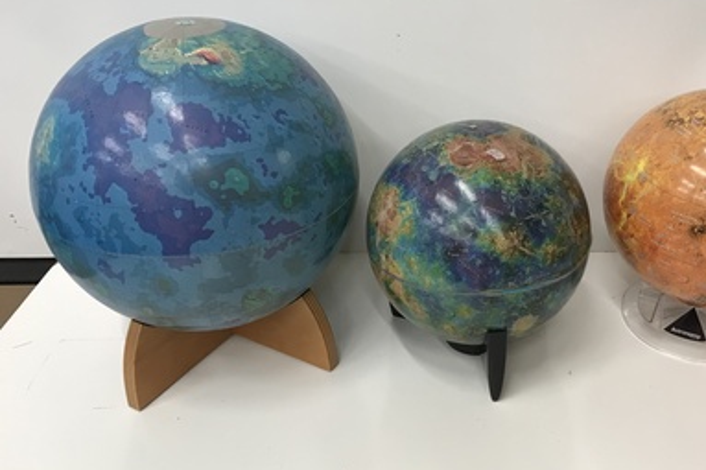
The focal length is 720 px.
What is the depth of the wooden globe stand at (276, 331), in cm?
104.7
